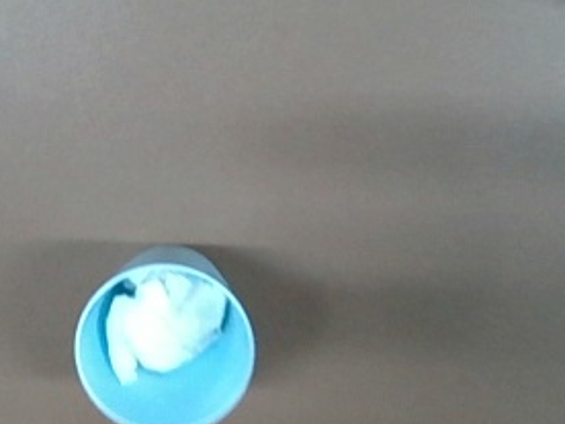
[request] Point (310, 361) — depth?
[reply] about 16.9 inches
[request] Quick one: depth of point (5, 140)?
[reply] about 15.4 inches
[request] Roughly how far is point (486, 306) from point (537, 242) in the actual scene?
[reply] about 1.6 inches
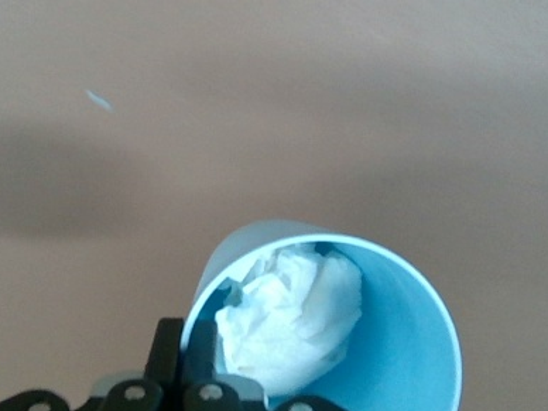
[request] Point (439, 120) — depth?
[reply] about 15.2 inches
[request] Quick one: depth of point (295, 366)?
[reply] about 8.0 inches
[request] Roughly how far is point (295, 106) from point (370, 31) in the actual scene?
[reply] about 2.7 inches
